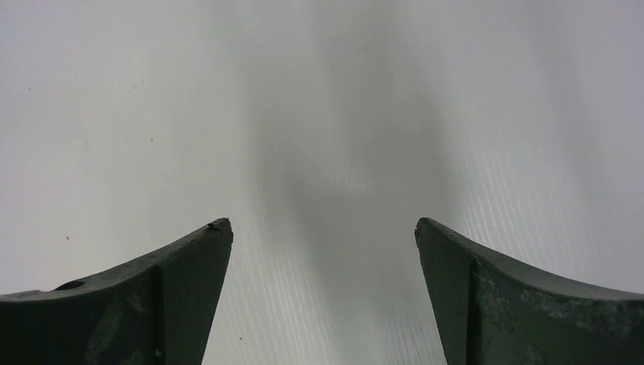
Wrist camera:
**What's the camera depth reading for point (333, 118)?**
About 10 in.

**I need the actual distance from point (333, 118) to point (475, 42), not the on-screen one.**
About 5 in.

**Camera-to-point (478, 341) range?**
About 4 in.

